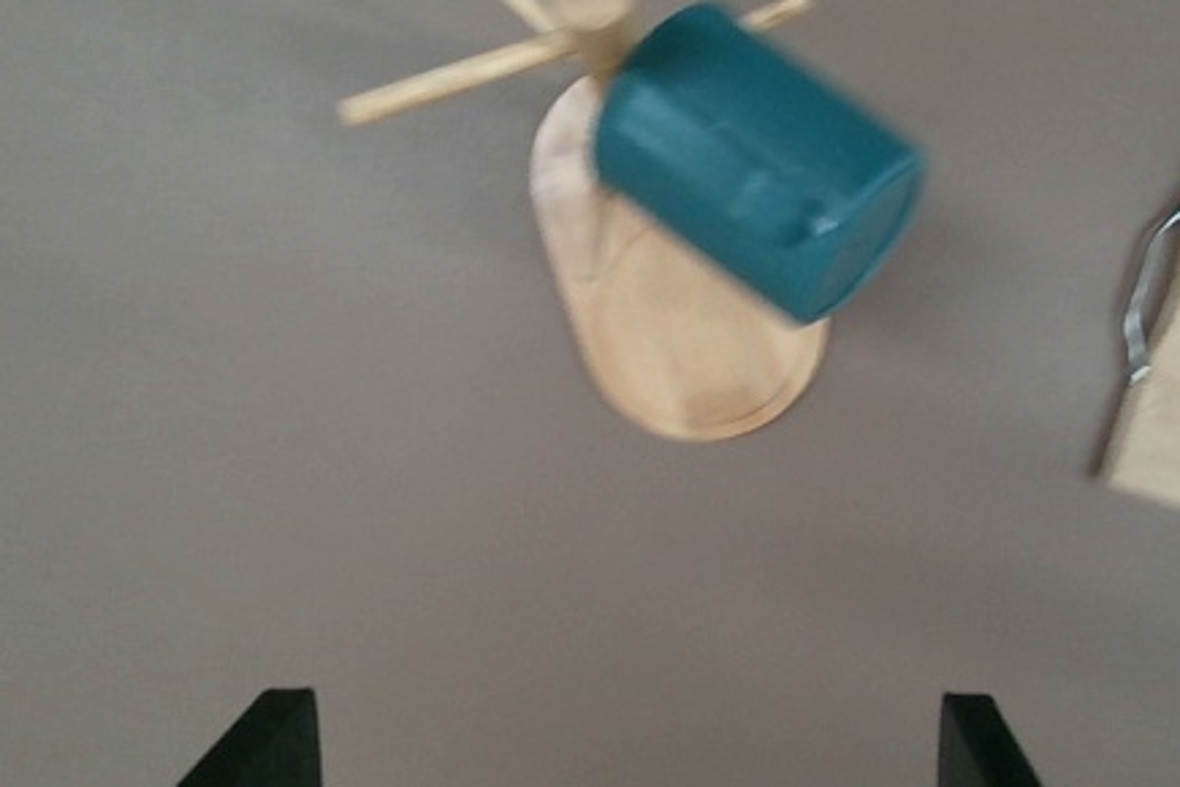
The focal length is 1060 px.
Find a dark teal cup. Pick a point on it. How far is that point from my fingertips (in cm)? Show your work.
Where the fingertips would meet: pixel (628, 756), depth ≈ 16.4 cm
Dark teal cup: pixel (725, 137), depth ≈ 33.6 cm
Ahead = object depth - fingertip depth = 33.6 - 16.4 = 17.2 cm
Right of the fingertips ≈ 2.0 cm
Down from the fingertips ≈ -13.3 cm
Total distance = √(ahead² + right² + down²) = √(17.2² + 2.0² + (-13.3)²) = 21.8 cm
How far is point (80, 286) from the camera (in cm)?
59.0
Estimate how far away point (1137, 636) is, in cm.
62.7
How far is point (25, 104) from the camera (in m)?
0.58
